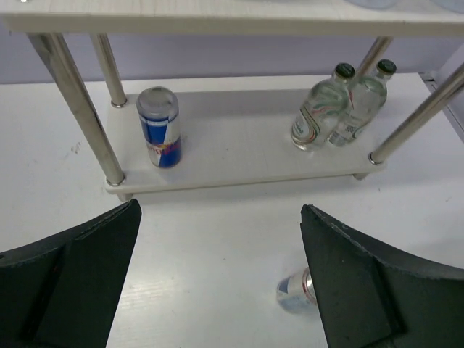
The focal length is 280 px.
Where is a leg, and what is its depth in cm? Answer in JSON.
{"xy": [51, 46], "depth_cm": 22.9}
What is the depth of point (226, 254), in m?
0.48
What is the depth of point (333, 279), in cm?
10.3
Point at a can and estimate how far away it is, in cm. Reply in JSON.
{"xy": [156, 103], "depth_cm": 35.9}
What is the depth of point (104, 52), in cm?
41.9
